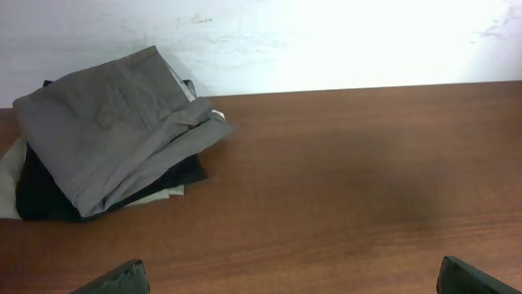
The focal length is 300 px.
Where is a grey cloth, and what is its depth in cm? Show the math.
Location: (114, 125)
Opposite edges: (44, 165), (176, 83)
Apparent size = sqrt((176 - 44)^2 + (165 - 83)^2) = 155 px
Actual size ≈ 24.9 cm
Distance = focal length * actual size / apparent size = 300 * 24.9 / 155 = 48.2 cm
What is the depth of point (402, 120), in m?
0.679
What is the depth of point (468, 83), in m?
0.804
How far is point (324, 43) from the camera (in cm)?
64.4
